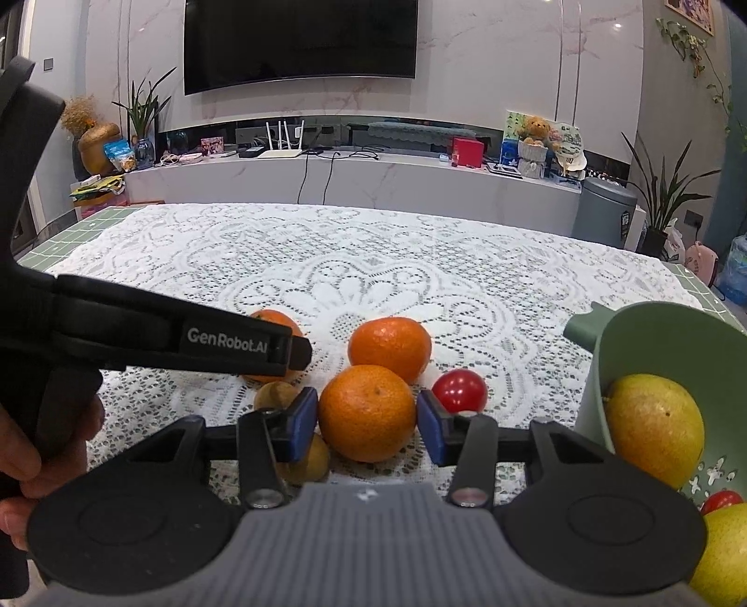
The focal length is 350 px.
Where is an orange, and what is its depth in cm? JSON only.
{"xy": [367, 407], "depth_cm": 13.7}
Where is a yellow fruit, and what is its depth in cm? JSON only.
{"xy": [654, 420], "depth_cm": 11.0}
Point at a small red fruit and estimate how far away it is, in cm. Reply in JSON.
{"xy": [460, 388], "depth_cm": 17.4}
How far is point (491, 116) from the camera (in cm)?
142.0
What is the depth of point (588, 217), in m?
1.203
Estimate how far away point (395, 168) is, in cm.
140.3
